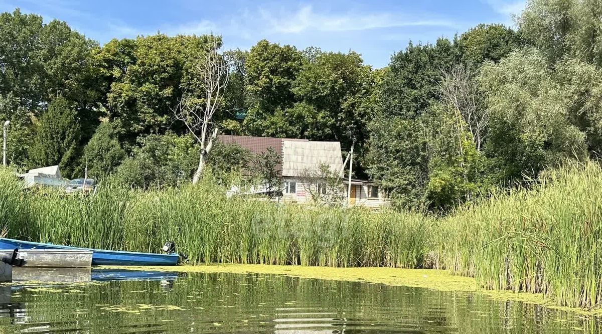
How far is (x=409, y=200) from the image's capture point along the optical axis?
2844cm

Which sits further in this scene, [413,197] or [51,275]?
[413,197]

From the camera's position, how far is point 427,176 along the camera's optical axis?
28.8 metres

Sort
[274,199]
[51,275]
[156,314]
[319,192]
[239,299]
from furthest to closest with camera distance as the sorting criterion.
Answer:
[319,192]
[274,199]
[51,275]
[239,299]
[156,314]

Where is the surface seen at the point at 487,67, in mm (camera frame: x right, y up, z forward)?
(8269, 4384, 27422)

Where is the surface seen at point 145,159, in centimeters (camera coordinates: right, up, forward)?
(-842, 42, 3350)

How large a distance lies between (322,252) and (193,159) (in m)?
17.5

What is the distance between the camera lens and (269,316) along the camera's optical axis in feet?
29.1

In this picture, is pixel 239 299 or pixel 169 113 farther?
pixel 169 113

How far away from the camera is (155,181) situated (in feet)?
100

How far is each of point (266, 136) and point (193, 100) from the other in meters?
7.50

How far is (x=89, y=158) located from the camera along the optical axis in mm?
41969

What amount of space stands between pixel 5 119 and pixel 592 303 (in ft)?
125

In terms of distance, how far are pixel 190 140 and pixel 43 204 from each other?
88.4 feet

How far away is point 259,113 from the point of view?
5141 centimetres

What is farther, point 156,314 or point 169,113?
point 169,113

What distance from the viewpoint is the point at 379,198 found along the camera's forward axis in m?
45.8

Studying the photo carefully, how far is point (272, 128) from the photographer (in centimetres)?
5025

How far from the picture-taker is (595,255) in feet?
31.4

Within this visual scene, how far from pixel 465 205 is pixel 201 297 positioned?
8.51 m

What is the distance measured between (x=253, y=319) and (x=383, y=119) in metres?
35.1

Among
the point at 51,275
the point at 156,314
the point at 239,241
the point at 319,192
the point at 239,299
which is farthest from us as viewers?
the point at 319,192

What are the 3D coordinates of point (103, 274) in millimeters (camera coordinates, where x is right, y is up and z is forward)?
(-4256, -2309, 13359)
